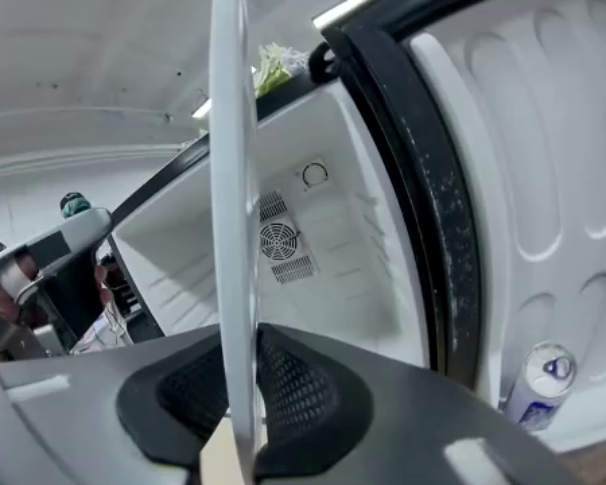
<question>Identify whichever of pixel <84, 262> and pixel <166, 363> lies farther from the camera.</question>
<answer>pixel <84, 262></answer>
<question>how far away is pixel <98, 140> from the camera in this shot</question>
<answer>about 186.3 centimeters</answer>
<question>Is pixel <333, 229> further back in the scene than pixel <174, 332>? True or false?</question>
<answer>true</answer>
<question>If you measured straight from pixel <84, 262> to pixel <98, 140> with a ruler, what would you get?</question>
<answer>about 364.7 centimeters</answer>
